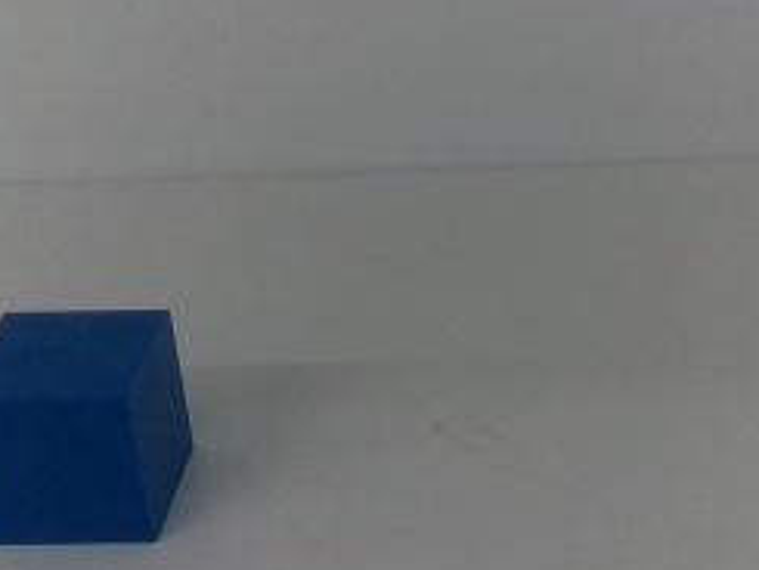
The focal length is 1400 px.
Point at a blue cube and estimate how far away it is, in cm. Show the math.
Location: (69, 407)
Edge pixels: (65, 315), (71, 541)
Size in pixels = √((71 - 65)² + (541 - 315)²) = 226 px
Actual size ≈ 6.7 cm
Distance = focal length × actual size / size in pixels = 1400 × 6.7 / 226 = 41.5 cm
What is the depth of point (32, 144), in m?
0.649
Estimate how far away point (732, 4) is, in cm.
61.6
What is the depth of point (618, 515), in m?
0.415
